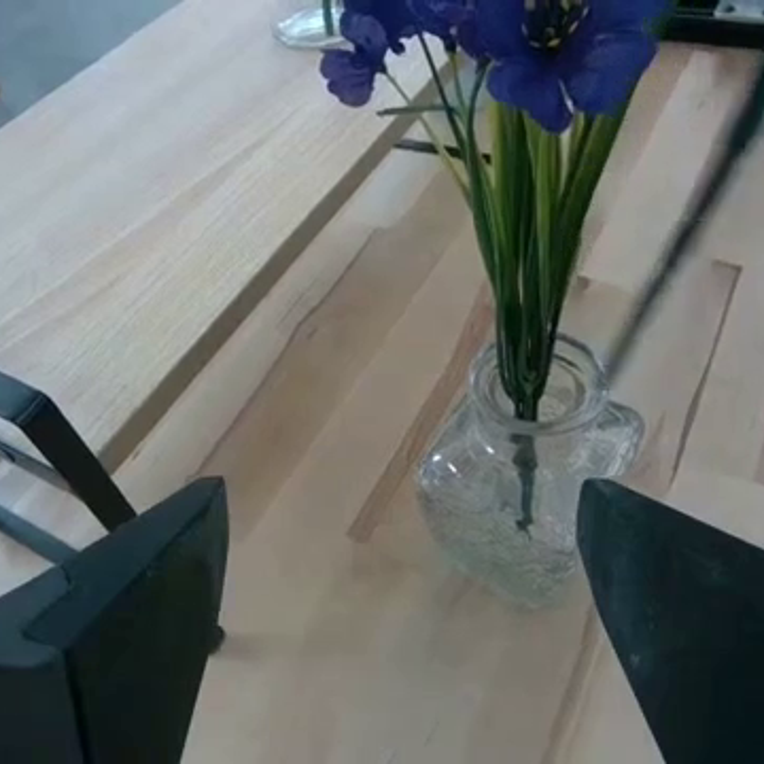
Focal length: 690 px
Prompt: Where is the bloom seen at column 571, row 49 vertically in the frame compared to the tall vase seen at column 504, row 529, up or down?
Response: up

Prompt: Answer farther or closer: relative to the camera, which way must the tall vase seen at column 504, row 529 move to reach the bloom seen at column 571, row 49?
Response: closer

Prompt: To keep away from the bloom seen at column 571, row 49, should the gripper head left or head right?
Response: left

